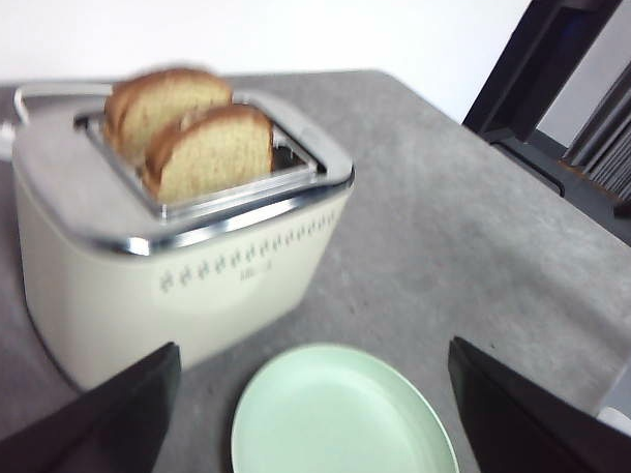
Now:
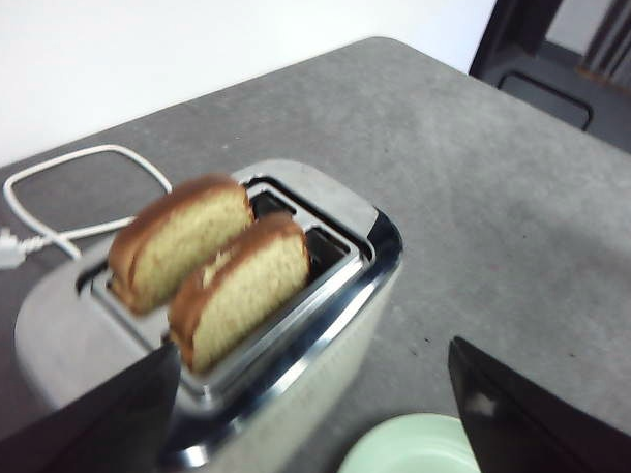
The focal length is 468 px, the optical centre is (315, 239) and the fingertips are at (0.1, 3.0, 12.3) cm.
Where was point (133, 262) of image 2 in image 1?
[126, 105]
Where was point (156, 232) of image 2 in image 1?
[151, 85]
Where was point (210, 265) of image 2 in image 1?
[189, 113]
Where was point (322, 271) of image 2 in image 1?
[280, 170]
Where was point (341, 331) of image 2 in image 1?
[286, 215]
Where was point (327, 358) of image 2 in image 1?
[270, 235]
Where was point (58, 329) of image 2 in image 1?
[52, 143]
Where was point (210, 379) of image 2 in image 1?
[169, 204]
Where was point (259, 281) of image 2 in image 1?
[227, 153]
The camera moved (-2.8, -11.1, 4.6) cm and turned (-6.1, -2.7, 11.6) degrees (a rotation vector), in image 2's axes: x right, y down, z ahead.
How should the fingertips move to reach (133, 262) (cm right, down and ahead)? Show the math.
Match in image 1: (126, 105)
Lens distortion: small
Without the rotation = (126, 105) rotated by (6.1, 2.7, -11.6) degrees = (117, 93)
Shift in y = 93 - 262 = -169 px
Pixels from centre = 93 - 239 = -146 px
Depth = (focal length · move down - pixels from centre · move ahead) / shift = (468 · (-11.1) - (-146) · 4.6) / (-169) = (-5194.8 - (-671.6)) / (-169) = -4523.2 / (-169) = 26.8 cm
Right of the camera = (x - centre x) · depth / focal length = (133 - 315) · 26.8 / 468 = -10.4 cm
Down from the camera = (y - centre y) · depth / focal length = (262 - 239) · 26.8 / 468 = 1.3 cm
Offset = (right, down, depth) - fingertips = (-10.4, 1.3, 26.8) - (0.1, 3.0, 12.3) = (-10.5, -1.7, 14.5) cm
Between the fingers? no
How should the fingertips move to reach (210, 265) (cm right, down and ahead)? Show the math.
Match in image 1: (189, 113)
Lens distortion: small
Without the rotation = (189, 113) rotated by (6.1, 2.7, -11.6) degrees = (180, 87)
Shift in y = 87 - 265 = -178 px
Pixels from centre = 87 - 239 = -152 px
Depth = (focal length · move down - pixels from centre · move ahead) / shift = (468 · (-11.1) - (-152) · 4.6) / (-178) = (-5194.8 - (-699.2)) / (-178) = -4495.6 / (-178) = 25.3 cm
Right of the camera = (x - centre x) · depth / focal length = (210 - 315) · 25.3 / 468 = -5.7 cm
Down from the camera = (y - centre y) · depth / focal length = (265 - 239) · 25.3 / 468 = 1.4 cm
Offset = (right, down, depth) - fingertips = (-5.7, 1.4, 25.3) - (0.1, 3.0, 12.3) = (-5.8, -1.6, 13.0) cm
Between the fingers? no
